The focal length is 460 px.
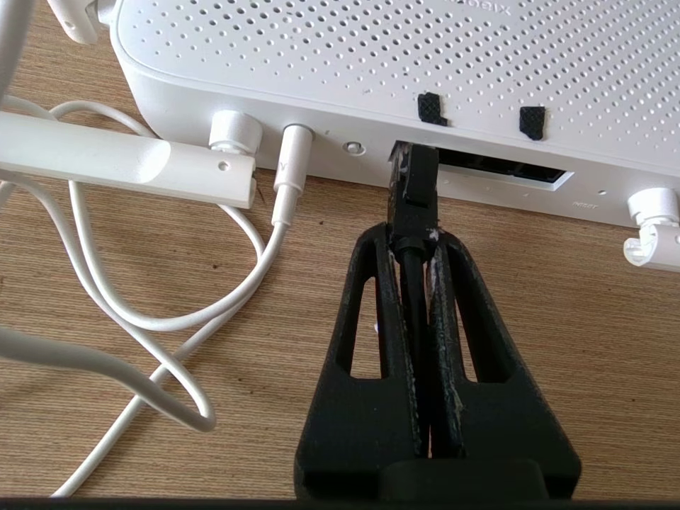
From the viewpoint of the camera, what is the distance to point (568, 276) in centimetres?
14.4

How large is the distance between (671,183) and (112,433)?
16.1 cm

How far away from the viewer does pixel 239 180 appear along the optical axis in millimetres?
113

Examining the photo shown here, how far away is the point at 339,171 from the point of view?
0.453 ft

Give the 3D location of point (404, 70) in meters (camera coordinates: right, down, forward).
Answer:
(0.017, -0.048, 0.118)

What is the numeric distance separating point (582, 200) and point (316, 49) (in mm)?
90

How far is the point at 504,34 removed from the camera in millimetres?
124

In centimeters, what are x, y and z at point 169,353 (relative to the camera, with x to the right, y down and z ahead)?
(-4.4, 2.5, 12.0)

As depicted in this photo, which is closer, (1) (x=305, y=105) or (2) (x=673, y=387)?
(1) (x=305, y=105)

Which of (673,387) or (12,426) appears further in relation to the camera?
(673,387)

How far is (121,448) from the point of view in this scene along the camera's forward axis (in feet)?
0.37

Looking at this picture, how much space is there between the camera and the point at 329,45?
0.383ft

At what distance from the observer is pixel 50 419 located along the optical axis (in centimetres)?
11.3

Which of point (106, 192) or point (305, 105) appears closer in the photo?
point (305, 105)

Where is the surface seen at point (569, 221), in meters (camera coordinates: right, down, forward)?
(0.079, -0.012, 0.151)

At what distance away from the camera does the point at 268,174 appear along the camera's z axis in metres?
0.14

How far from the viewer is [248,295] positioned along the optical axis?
5.02 inches

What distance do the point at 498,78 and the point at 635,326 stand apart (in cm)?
9.0

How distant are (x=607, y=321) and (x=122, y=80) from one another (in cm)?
17.2

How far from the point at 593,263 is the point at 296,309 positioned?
9.9cm

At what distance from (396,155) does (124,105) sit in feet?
0.29
